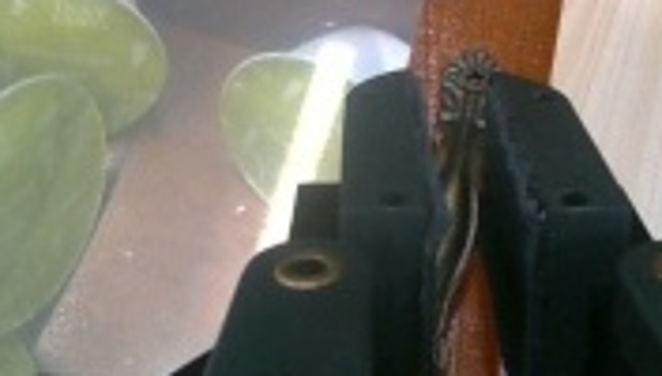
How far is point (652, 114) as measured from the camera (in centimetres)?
23.9

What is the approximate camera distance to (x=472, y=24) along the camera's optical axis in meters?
0.146

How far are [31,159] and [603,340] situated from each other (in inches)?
3.89

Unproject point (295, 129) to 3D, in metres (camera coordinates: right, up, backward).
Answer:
(-0.006, 0.011, -0.153)

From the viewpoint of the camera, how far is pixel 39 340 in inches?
5.07

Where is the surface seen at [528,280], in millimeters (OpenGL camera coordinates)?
(19, -9, -80)

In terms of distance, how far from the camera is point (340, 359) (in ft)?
0.210

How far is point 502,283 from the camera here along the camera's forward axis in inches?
3.59

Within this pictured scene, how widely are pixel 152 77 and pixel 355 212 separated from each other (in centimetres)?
8.7

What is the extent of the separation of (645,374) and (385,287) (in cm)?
2.6

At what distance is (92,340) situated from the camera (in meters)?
0.131

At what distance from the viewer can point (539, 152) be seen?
8.8cm

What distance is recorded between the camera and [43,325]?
0.428 feet

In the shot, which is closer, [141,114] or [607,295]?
[607,295]

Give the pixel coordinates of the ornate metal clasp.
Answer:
(457, 133)
